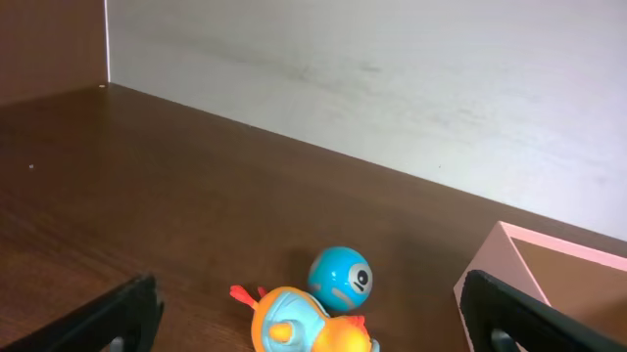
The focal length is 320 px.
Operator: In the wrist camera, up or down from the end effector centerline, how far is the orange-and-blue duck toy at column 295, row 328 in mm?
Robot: 120 down
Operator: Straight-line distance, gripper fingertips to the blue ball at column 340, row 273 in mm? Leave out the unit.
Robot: 185
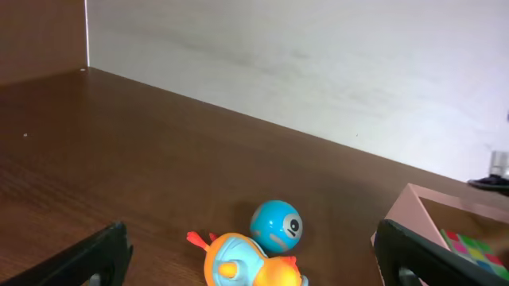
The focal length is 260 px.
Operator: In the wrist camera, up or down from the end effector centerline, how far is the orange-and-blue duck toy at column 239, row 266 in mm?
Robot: 119 down
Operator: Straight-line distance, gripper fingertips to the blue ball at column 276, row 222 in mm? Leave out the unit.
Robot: 184
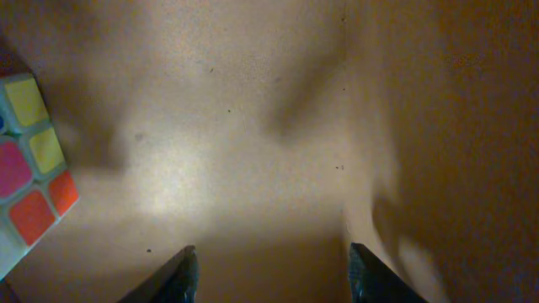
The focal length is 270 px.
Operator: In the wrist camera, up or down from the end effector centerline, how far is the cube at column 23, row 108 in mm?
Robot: 45 up
